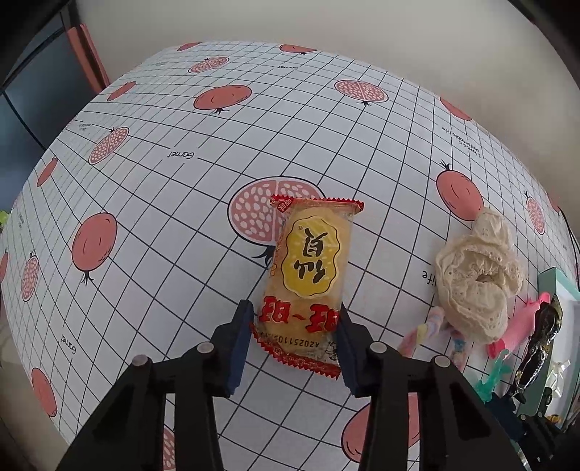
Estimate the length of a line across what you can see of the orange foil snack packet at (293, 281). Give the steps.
Actual size ~ 3.7 cm
Edge pixels: (268, 278), (342, 288)
Apparent size = sqrt((342 - 268)**2 + (288 - 278)**2) = 75 px
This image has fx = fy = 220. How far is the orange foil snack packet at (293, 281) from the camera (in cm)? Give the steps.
Depth = focal length * actual size / apparent size = 220 * 3.7 / 75 = 10.9 cm
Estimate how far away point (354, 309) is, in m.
0.136
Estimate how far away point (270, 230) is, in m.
0.155
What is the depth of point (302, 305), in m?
0.104
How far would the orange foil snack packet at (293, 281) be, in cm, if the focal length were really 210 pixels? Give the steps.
Depth = focal length * actual size / apparent size = 210 * 3.7 / 75 = 10.4 cm
